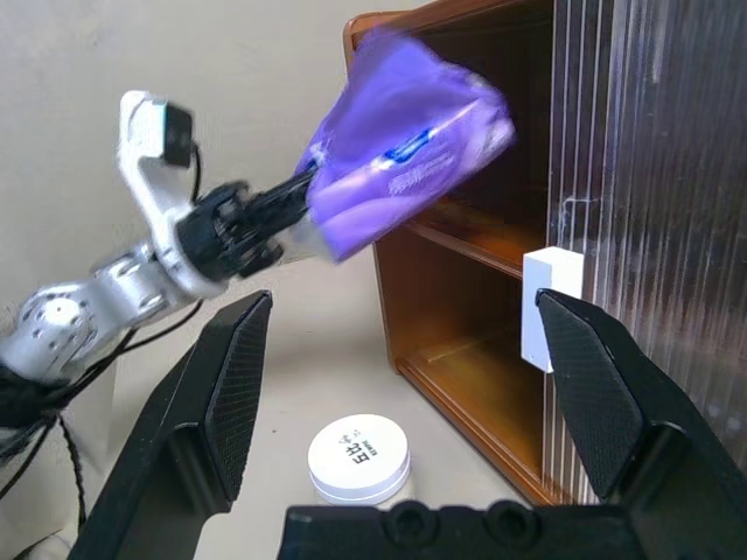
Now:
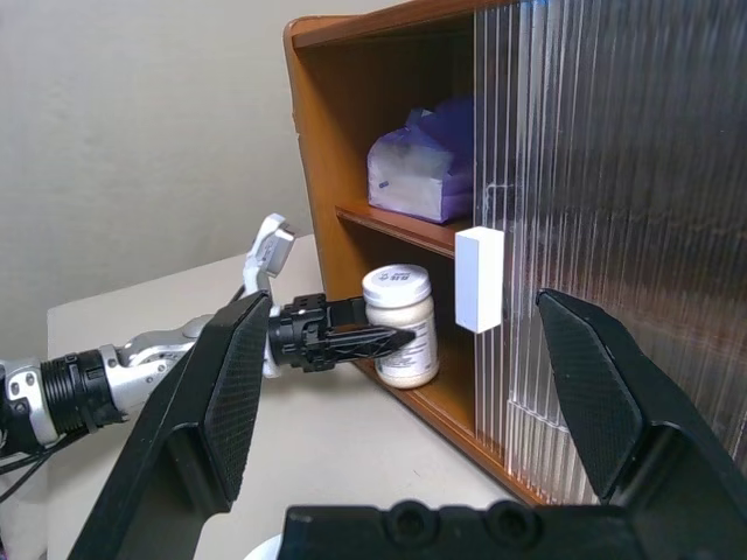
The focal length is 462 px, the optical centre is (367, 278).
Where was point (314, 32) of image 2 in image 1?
[376, 28]
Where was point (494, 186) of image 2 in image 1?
[573, 200]
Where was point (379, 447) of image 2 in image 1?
[432, 481]
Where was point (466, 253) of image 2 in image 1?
[535, 278]
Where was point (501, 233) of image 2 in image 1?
[580, 257]
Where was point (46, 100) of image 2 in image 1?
hidden
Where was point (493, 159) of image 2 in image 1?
[573, 166]
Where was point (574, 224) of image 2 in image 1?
[679, 249]
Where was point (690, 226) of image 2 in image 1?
out of view
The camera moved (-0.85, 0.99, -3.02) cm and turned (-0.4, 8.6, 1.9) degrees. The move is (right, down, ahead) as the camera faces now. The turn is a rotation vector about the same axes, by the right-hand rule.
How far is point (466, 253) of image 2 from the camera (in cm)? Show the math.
Same point in image 1: (535, 278)
Lens distortion: small
With the camera's turn undone = (535, 278) rotated by (0.4, -8.6, -1.9) degrees = (460, 271)
Disparity in y = 271 - 253 = 18 px
Pixels from centre = 271 - 278 = -7 px
Depth = (focal length · move down - pixels from centre · move ahead) / disparity = (462 · 0.99 - (-7) · (-3.02)) / 18 = (457.38 - 21.14) / 18 = 436.24 / 18 = 24.2 cm
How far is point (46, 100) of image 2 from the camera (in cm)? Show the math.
Same point in image 1: hidden, so can't triangulate
Depth by eye ≈ 88.1 cm
